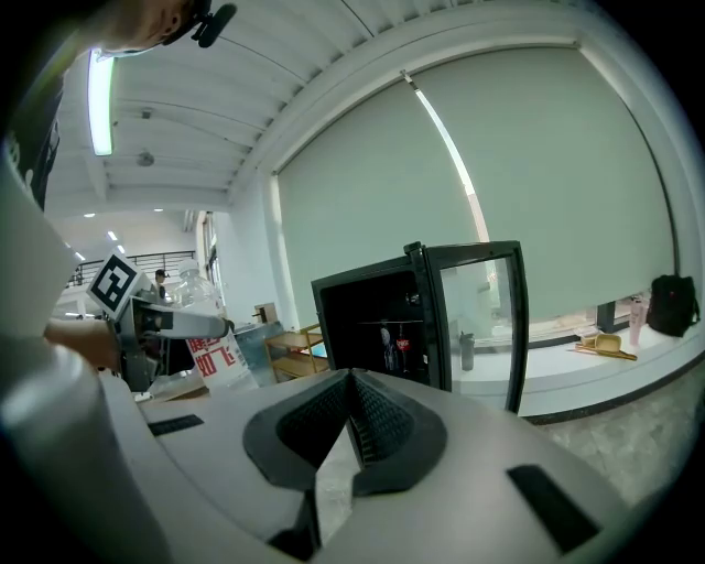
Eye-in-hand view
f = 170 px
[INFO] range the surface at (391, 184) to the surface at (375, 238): 0.42 meters
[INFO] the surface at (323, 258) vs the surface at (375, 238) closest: the surface at (375, 238)
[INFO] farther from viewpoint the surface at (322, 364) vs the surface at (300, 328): the surface at (300, 328)
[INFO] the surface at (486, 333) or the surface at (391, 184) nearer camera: the surface at (486, 333)
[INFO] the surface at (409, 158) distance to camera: 0.99 meters
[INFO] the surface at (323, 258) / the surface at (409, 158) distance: 1.08 meters
